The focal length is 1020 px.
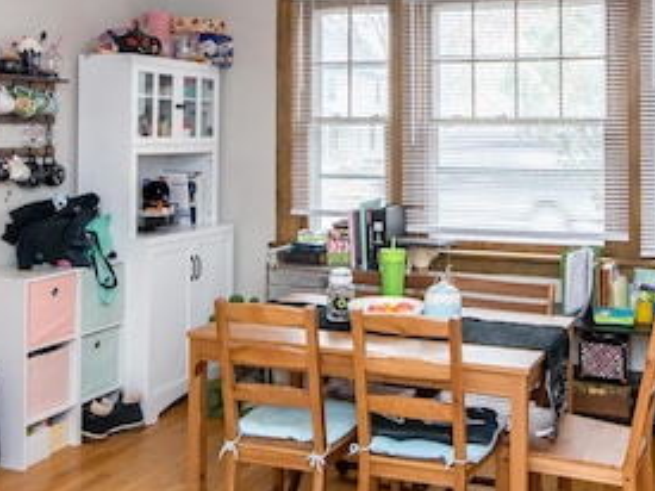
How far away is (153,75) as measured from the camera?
5.23 metres

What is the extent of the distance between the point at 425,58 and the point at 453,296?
2294 millimetres

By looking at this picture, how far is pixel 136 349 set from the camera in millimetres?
5162

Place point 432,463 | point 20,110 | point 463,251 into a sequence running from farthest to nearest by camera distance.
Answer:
point 463,251 → point 20,110 → point 432,463

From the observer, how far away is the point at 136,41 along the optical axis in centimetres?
518

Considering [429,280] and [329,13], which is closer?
[429,280]

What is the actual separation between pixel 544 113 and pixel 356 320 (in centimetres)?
268

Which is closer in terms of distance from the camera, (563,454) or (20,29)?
(563,454)

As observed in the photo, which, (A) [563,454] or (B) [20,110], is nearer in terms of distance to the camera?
(A) [563,454]

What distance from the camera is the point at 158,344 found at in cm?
525

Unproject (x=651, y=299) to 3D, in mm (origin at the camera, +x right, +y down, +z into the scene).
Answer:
(1564, 255, 5052)

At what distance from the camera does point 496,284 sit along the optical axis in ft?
14.3

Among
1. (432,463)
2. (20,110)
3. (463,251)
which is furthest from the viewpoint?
(463,251)

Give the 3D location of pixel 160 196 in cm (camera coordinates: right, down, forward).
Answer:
(-90, -26, 545)

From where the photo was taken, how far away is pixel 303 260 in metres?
5.51

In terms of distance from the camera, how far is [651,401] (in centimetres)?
327

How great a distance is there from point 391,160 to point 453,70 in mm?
601

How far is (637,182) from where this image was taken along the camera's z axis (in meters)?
5.28

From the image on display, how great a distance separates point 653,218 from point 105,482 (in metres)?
3.00

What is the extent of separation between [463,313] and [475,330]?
30 cm

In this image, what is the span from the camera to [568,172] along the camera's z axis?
17.8ft

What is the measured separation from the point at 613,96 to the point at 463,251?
1.11 metres

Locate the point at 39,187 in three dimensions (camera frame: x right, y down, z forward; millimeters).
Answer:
(-1414, -286, 4921)
